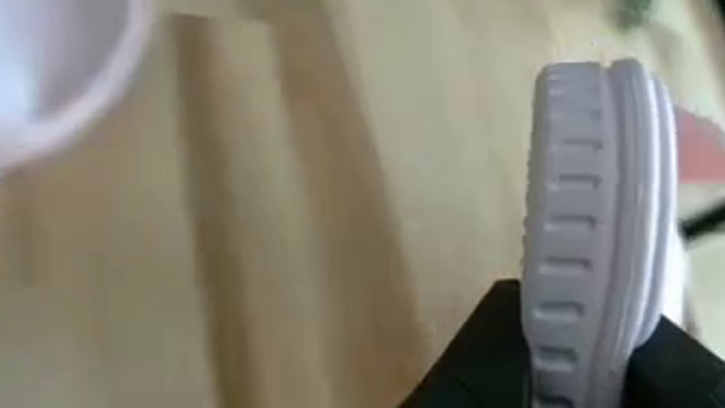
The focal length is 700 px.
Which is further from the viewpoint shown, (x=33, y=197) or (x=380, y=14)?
(x=380, y=14)

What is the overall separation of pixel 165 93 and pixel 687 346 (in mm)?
264

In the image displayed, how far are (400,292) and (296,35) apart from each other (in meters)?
0.131

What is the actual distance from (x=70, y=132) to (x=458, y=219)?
16.6 cm

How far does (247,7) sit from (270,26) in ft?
0.044

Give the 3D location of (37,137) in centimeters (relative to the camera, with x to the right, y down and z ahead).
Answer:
(-10.6, -2.3, 25.8)

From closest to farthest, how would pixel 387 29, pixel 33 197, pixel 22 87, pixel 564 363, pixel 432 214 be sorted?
pixel 564 363 < pixel 22 87 < pixel 33 197 < pixel 432 214 < pixel 387 29

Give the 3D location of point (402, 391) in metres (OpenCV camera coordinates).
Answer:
(0.018, 0.078, 0.293)

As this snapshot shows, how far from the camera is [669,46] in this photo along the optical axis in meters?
0.465

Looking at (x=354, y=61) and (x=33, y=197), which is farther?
(x=354, y=61)

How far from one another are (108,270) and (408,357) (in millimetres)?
120

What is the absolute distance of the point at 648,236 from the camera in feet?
0.254

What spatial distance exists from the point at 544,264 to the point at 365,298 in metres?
0.225

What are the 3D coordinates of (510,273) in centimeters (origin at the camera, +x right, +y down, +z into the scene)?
(7.3, 3.4, 33.7)

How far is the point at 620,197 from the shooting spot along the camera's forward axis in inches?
3.12

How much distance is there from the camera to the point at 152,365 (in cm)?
26.3

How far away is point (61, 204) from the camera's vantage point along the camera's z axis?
0.273 metres

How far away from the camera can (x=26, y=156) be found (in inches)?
10.60

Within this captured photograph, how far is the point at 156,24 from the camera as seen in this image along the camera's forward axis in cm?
31.5

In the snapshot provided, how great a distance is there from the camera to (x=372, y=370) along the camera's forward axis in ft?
0.958

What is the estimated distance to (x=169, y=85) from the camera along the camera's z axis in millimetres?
307

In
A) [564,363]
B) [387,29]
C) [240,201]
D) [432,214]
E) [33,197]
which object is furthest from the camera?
[387,29]

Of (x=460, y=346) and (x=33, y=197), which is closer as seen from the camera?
(x=460, y=346)
